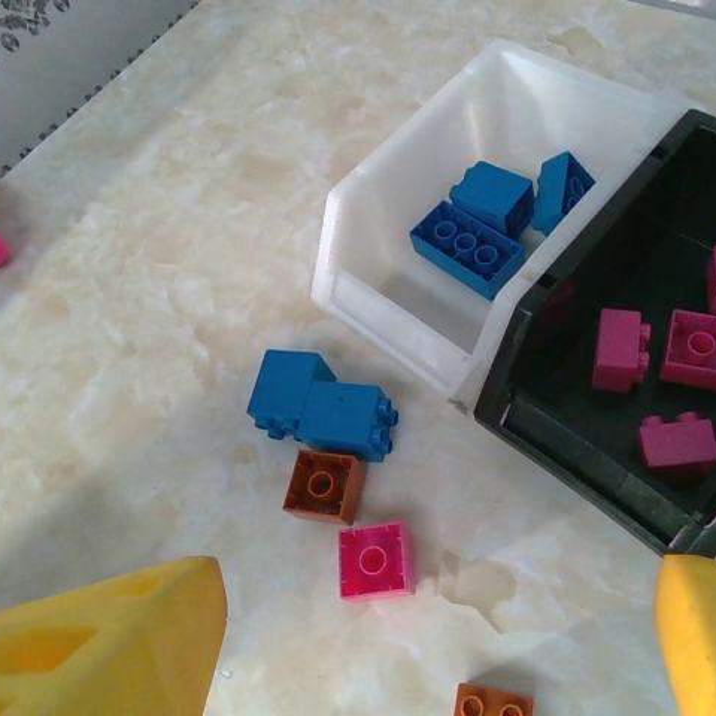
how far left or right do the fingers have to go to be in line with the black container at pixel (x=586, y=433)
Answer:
66 mm right
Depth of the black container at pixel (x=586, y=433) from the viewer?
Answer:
258 mm
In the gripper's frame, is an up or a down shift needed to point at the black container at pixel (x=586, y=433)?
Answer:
down
